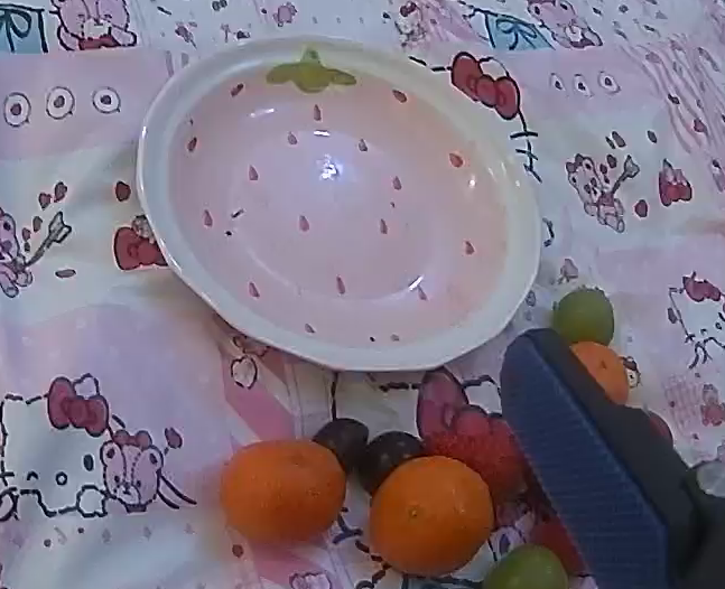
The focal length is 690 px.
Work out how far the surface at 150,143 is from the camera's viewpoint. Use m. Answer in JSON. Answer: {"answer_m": 0.293}
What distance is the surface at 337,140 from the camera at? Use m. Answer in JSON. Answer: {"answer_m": 0.364}
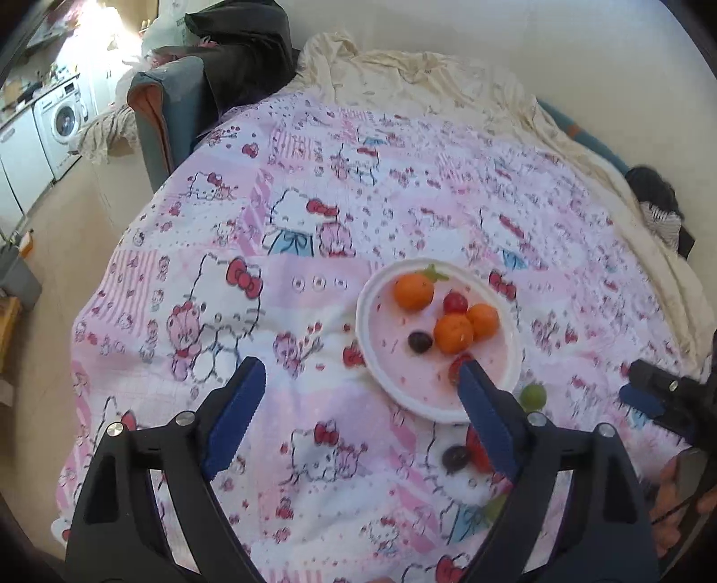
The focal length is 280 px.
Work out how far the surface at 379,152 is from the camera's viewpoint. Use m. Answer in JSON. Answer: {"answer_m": 0.493}
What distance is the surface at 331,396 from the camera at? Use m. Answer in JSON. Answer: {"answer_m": 0.220}
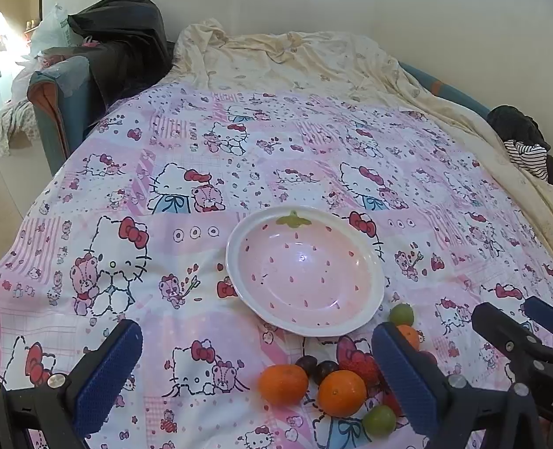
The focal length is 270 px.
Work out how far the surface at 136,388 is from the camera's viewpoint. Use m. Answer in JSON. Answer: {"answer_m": 0.179}
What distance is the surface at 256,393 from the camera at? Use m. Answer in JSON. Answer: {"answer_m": 0.211}
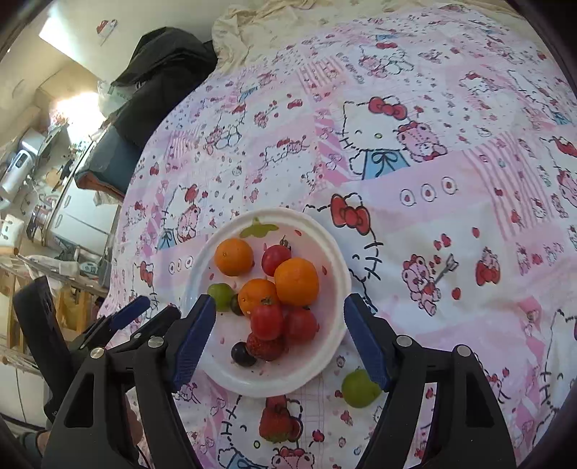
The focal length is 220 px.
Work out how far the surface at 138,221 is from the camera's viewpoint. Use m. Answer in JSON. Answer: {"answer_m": 0.377}
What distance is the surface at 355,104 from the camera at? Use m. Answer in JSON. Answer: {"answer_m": 0.244}
